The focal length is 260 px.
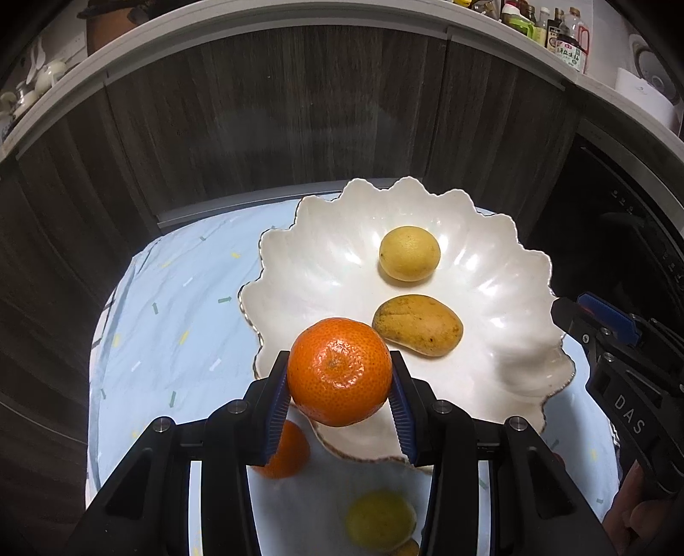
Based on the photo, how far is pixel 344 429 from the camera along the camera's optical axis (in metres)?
0.146

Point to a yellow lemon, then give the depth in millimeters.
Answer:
(409, 253), 229 millimeters

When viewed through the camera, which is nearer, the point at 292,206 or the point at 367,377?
the point at 367,377

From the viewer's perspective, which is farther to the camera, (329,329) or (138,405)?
(138,405)

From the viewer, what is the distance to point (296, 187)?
48.3 cm

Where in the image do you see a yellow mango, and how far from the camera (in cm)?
(418,325), 20.0 cm

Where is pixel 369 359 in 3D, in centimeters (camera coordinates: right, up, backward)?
(1.2, -2.5, -9.5)

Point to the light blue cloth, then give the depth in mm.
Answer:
(171, 321), 239 mm

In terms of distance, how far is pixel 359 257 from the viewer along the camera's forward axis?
0.281 m

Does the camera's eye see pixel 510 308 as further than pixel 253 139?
No

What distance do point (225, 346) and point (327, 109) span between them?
396 millimetres

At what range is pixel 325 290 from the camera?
256 millimetres

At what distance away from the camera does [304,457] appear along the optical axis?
0.158 meters

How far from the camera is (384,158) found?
46.3 centimetres

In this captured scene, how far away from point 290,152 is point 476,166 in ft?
1.351

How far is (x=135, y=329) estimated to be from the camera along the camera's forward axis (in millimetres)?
227

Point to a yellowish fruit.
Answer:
(381,520)

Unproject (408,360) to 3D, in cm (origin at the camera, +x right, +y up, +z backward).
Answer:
(6.1, -6.0, -21.6)

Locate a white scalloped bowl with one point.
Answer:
[505,300]

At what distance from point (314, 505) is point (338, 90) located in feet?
1.735

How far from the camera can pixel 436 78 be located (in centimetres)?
33.0

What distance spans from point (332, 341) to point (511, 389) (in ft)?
0.592
